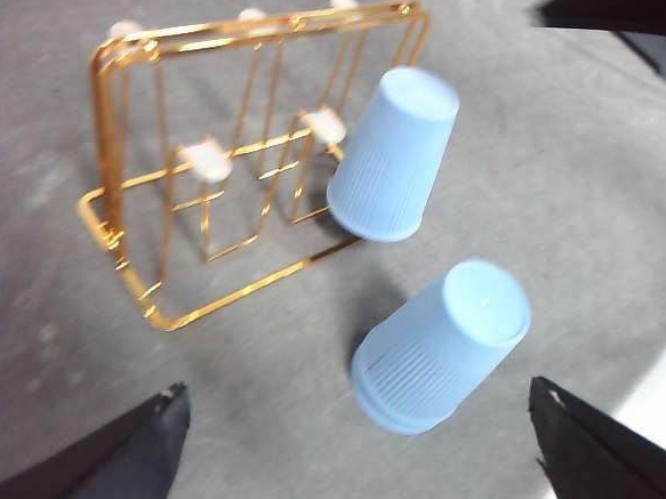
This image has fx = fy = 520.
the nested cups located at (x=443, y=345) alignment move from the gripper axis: right by 4.8 centimetres, then down by 7.7 centimetres
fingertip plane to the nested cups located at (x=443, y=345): 16.6 centimetres
